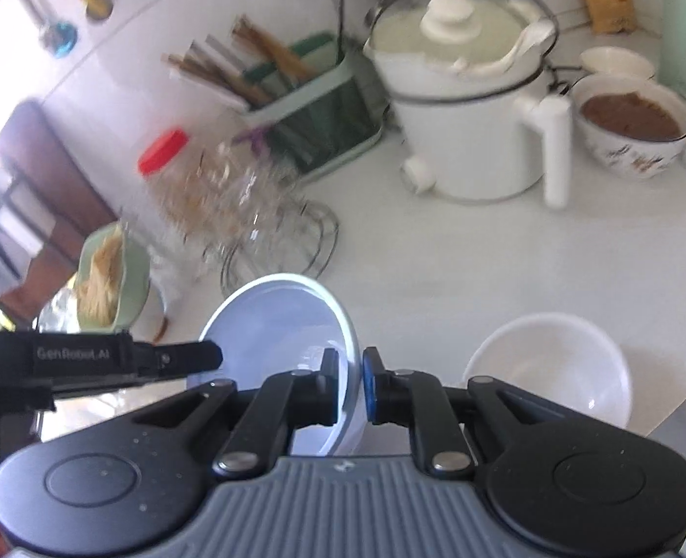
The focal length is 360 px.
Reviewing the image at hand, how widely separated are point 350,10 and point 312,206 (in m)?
0.304

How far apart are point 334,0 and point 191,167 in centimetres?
32.7

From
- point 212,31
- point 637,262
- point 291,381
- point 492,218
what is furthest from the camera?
point 212,31

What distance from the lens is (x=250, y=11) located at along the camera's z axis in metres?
0.406

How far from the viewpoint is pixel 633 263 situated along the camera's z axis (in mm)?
254

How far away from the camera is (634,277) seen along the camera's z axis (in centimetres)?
24.7

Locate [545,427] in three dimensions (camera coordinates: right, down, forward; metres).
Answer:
(0.041, 0.031, 0.061)

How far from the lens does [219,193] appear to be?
405mm

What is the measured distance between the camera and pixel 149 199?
0.456 m

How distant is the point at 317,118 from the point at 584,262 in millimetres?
373

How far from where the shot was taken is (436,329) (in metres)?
0.310

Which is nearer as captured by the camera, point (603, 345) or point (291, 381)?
point (291, 381)

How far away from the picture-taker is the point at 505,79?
24.6 cm

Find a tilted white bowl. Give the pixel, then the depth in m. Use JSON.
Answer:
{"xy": [277, 325], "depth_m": 0.197}

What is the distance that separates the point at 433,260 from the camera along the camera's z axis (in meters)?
0.352

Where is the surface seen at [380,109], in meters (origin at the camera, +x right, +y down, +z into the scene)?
(0.058, -0.263, 0.521)

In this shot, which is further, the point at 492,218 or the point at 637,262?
the point at 492,218

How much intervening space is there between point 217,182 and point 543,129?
33.9 centimetres
